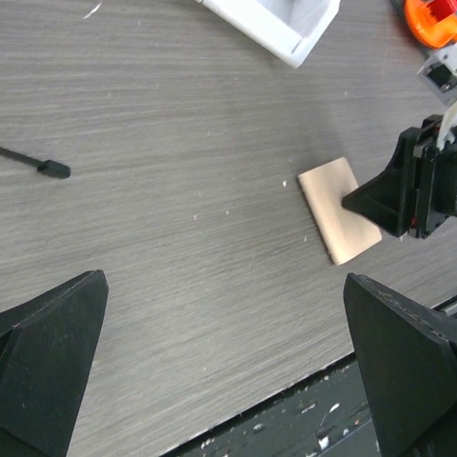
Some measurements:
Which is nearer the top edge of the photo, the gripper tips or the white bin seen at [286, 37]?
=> the white bin seen at [286, 37]
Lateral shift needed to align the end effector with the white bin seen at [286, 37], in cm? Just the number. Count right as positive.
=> +6.1
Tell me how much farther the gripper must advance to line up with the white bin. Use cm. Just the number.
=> 34.0
